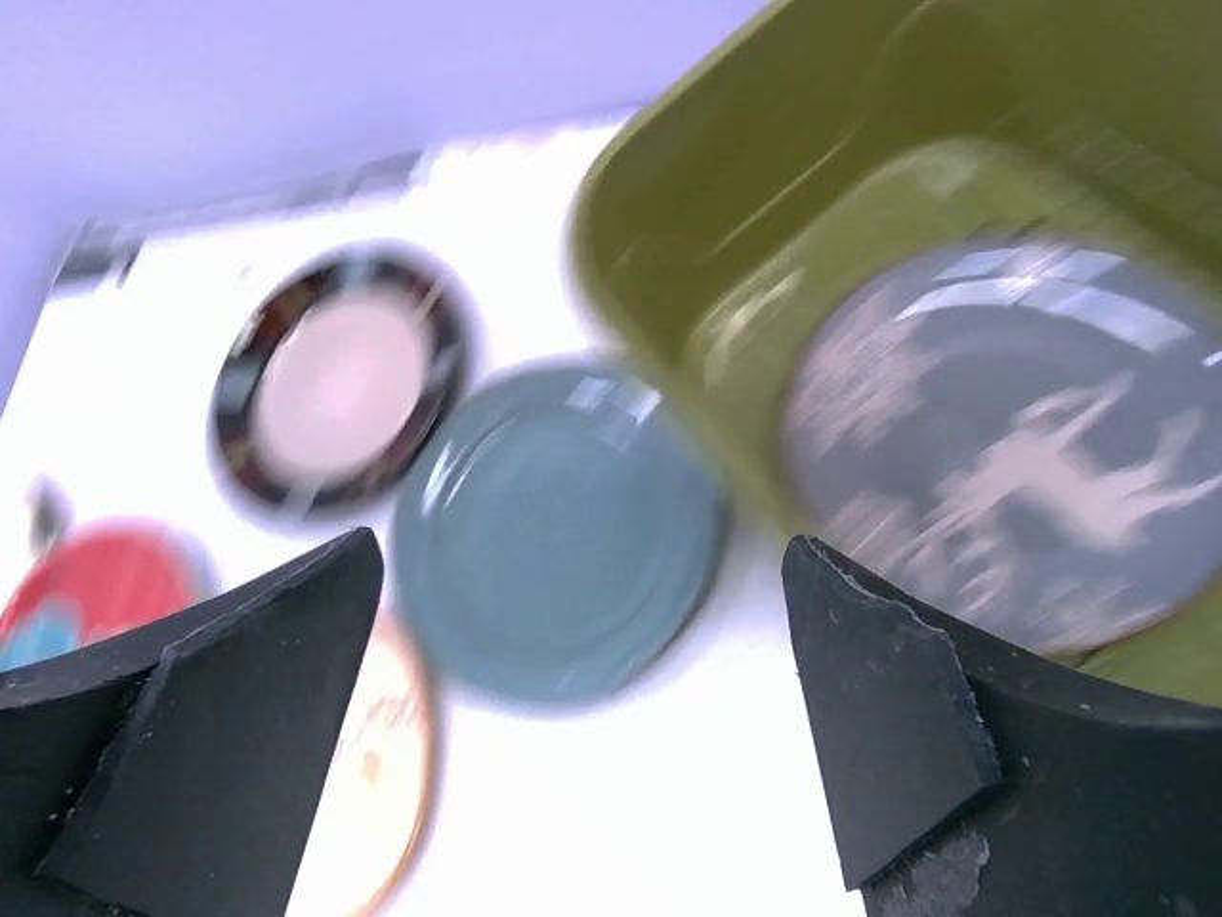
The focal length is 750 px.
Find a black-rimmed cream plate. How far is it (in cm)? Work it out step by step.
Location: (340, 373)
Edge pixels: (258, 501), (417, 256)
Apparent span = sqrt((417 - 258)^2 + (501 - 256)^2) = 292 px
Real span: about 21.9 cm
Depth = focal length * real span / apparent span = 750 * 21.9 / 292 = 56.2 cm
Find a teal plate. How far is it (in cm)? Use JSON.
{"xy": [562, 514], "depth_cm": 46.2}
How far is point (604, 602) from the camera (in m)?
0.43
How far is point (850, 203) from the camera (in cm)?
44.7
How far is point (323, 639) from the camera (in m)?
0.12
